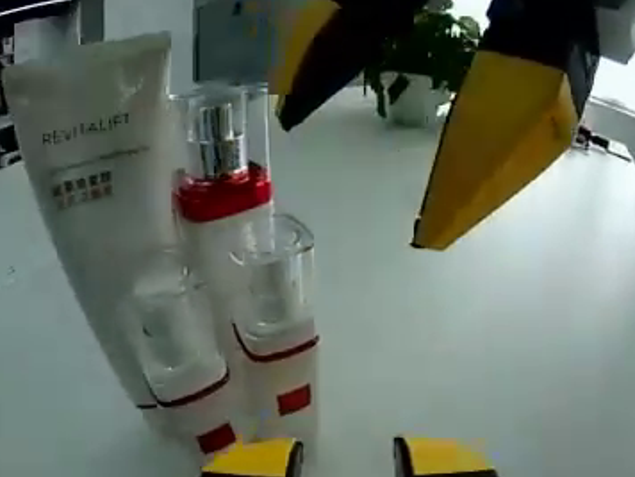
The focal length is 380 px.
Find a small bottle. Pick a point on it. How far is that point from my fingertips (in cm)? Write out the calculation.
Where the fingertips would meet: pixel (342, 411), depth ≈ 12.4 cm
Small bottle: pixel (273, 315), depth ≈ 12.3 cm
Ahead = object depth − fingertip depth = 12.3 − 12.4 = -0.1 cm
Right of the fingertips ≈ -2.3 cm
Down from the fingertips ≈ -3.4 cm
Straight-line distance = √(ahead² + right² + down²) = √((-0.1)² + (-2.3)² + (-3.4)²) = 4.1 cm
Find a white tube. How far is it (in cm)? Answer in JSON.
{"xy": [90, 113], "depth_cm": 8.8}
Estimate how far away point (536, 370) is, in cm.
22.9
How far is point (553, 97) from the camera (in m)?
0.06
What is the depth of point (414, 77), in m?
0.75
